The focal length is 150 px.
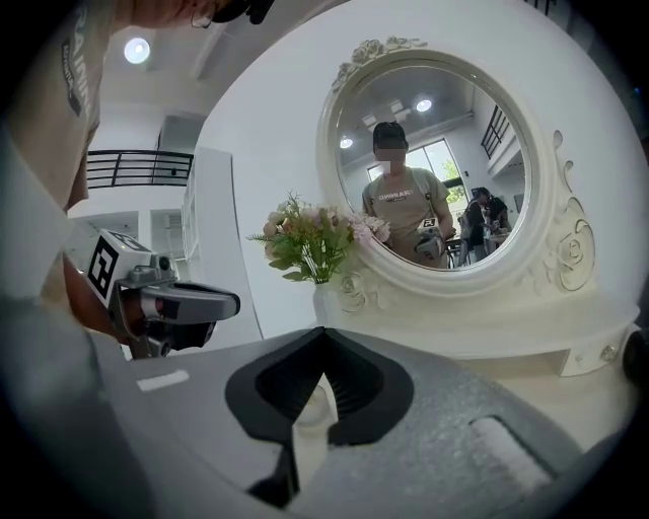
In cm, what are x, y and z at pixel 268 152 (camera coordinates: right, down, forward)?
(-25.9, -46.9, 59.8)

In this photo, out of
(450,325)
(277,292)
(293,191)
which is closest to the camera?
(450,325)

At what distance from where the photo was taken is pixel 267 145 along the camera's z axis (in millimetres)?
600

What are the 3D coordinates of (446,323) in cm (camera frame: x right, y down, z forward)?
(25.3, 14.3, 25.5)

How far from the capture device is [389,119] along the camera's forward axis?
298mm

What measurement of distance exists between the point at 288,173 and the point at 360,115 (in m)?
0.316

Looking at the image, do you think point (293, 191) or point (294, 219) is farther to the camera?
point (293, 191)

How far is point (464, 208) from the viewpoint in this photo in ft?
0.817

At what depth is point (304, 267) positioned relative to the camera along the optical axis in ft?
1.108

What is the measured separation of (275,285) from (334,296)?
44.4 centimetres

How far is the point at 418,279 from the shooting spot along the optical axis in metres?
0.282

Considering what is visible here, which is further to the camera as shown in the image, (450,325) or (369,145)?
(369,145)

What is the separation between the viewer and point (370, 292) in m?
0.364

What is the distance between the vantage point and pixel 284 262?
340mm

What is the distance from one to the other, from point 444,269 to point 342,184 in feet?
1.044

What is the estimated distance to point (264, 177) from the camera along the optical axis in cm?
63.7

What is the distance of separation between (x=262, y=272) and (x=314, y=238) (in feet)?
1.819

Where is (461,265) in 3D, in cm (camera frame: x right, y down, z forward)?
(28.6, 2.0, 25.9)

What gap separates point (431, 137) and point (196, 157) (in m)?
1.206

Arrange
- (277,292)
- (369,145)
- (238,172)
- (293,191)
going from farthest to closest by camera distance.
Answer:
(238,172) > (277,292) > (293,191) > (369,145)

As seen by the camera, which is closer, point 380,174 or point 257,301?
point 380,174

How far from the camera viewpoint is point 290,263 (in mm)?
341

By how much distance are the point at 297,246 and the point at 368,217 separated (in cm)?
16.8
